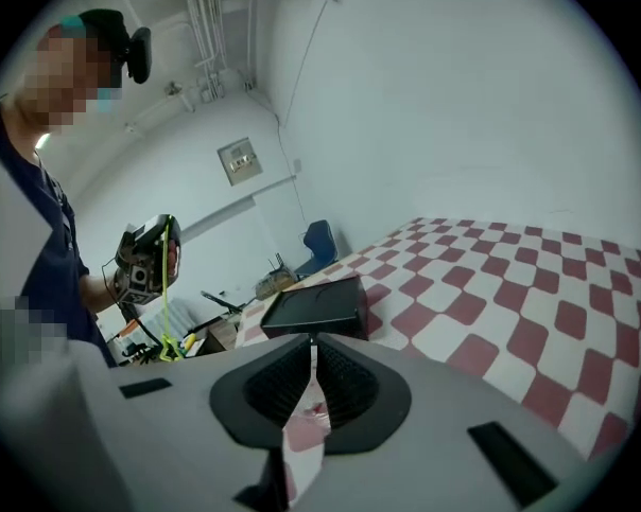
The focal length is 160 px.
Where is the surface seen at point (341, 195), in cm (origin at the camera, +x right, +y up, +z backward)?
(19.5, 56.4, -143.5)

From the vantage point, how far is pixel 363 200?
118.1cm

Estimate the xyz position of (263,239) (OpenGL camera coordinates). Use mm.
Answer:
(-810, 243, -2201)

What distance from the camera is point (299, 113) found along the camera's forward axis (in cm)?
124.6

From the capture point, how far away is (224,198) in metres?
1.834

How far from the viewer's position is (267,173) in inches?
76.19

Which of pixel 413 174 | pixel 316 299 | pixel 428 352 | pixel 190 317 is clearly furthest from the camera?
pixel 190 317

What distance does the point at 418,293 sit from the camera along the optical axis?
1.131 feet

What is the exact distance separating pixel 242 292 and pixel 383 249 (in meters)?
2.276

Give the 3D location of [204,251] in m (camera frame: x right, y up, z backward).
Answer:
(-1.648, 0.059, -1.971)

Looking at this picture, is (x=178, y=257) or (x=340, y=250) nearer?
(x=178, y=257)

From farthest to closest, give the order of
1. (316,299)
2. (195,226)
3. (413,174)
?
(195,226), (413,174), (316,299)

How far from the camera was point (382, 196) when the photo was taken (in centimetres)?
97.3

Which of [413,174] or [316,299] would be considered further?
[413,174]

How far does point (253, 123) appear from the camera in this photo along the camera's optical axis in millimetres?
1684

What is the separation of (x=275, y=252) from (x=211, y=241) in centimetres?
93.0

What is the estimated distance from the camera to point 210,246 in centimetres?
198.7

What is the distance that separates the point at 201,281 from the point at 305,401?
253.4 cm

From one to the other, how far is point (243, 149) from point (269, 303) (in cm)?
213.2

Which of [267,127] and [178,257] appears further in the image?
[267,127]

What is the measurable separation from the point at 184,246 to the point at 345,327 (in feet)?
8.334

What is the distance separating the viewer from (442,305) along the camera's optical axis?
282 millimetres

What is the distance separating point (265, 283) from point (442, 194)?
6.662 ft
